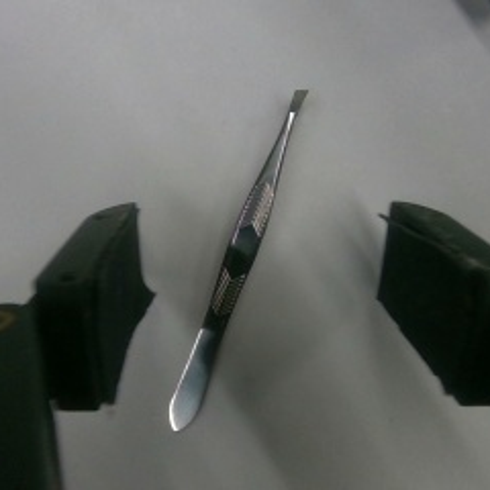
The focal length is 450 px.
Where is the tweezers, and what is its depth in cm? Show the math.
Position in the image: (250, 229)
Edge pixels: (175, 430), (301, 91)
Apparent size = √((301 − 175)² + (430 − 91)²) = 362 px
Actual size ≈ 9.1 cm
Distance = focal length × actual size / apparent size = 450 × 9.1 / 362 = 11.3 cm
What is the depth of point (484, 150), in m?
0.111
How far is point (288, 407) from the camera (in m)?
0.112
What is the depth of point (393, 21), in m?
0.111
